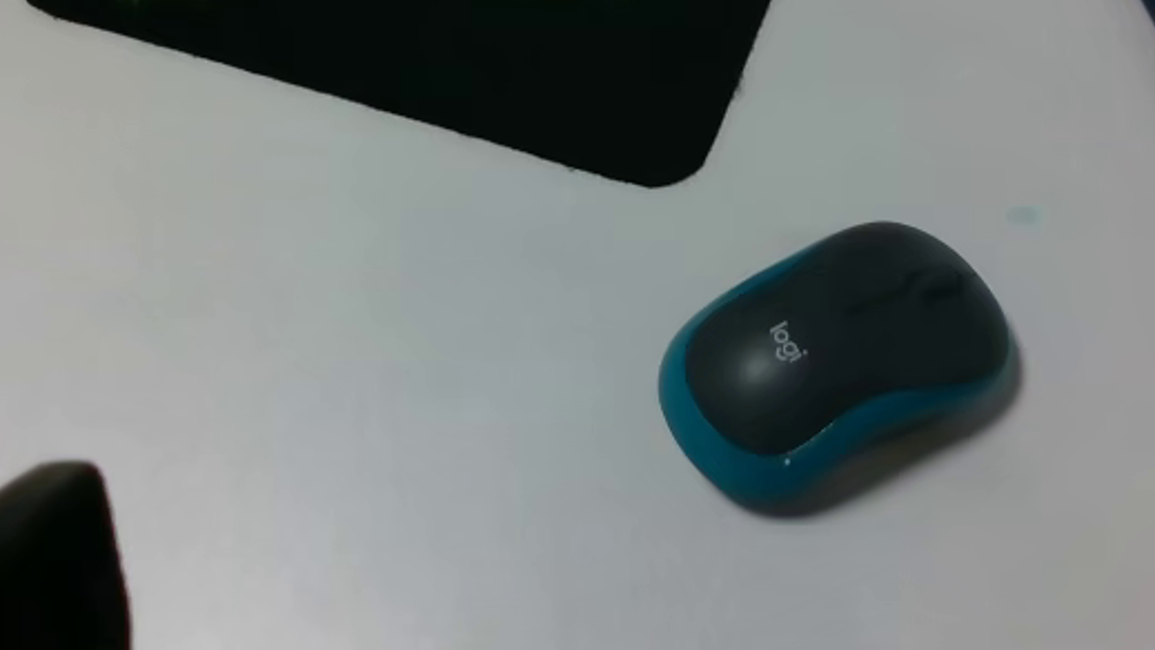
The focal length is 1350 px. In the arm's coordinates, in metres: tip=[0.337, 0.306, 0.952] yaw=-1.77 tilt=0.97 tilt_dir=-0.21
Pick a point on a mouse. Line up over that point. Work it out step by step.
Mouse: pixel (837, 359)
Where the gripper would land: below the picture
Error right in the picture ≈ 0.052 m
Error up in the picture ≈ 0.108 m
Picture right, in the arm's axes = (cos(yaw), sin(yaw)) = (cos(-1.77), sin(-1.77)) = (-0.198, -0.980)
Picture up, in the arm's axes = (-sin(yaw), cos(yaw)) = (0.980, -0.198)
Move = error right * picture right + error up * picture up = 0.052 * (-0.198, -0.980) + 0.108 * (0.980, -0.198) = (0.096, -0.072) m
Target = tip + move = (0.337, 0.306) + (0.096, -0.072) = (0.433, 0.234) m
Length of the move = sqrt(0.096^2 + (-0.072)^2) = 0.120 m
Lined up already (within 0.02 m)? 0.120 >= 0.02, so no
